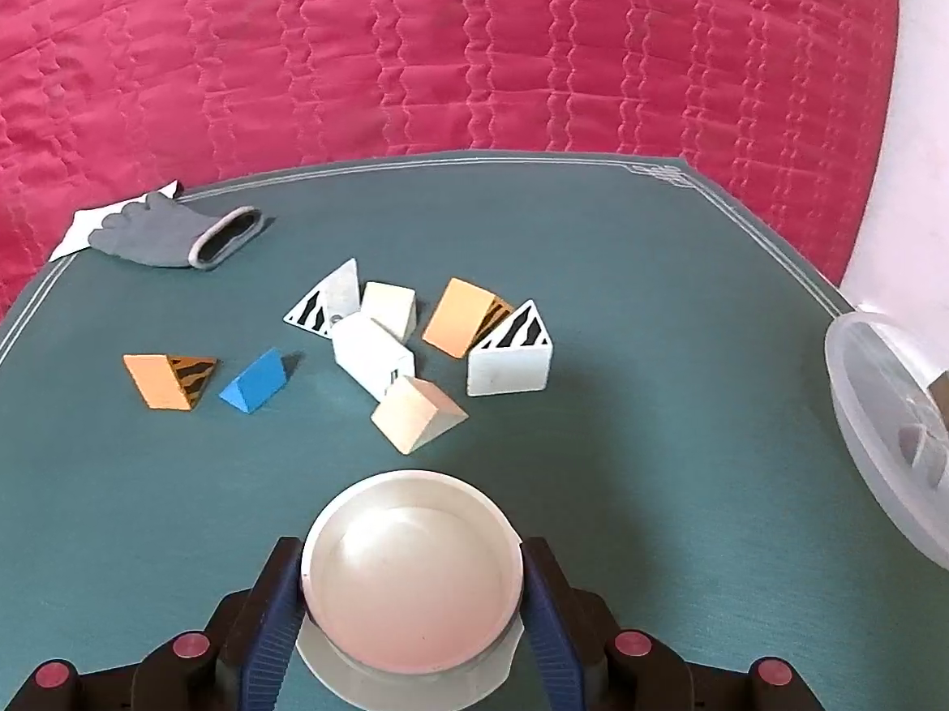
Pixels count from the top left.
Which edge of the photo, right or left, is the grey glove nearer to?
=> left
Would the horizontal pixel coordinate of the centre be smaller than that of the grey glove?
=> no
